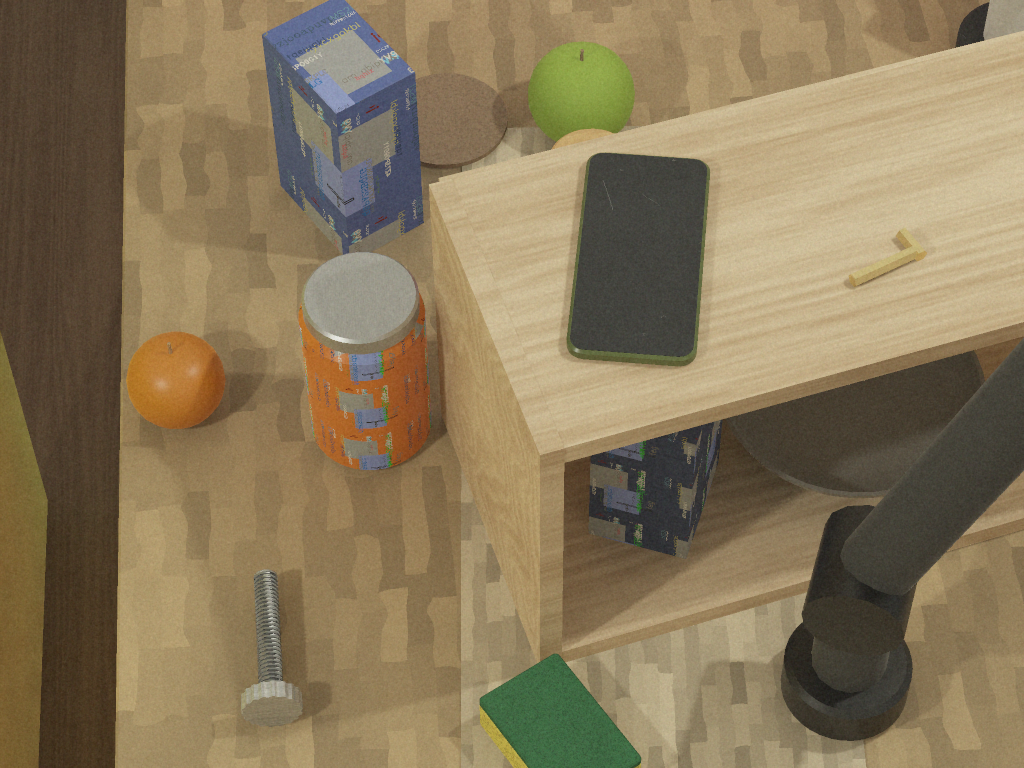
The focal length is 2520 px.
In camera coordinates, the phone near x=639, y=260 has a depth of 1.49 m.
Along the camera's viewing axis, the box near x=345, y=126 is 1.70 m out.
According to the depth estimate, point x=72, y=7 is 3.26 m from the camera.
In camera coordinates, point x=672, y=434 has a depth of 1.54 m.
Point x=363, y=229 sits 1.79 m from the camera.
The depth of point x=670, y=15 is 1.96 m.
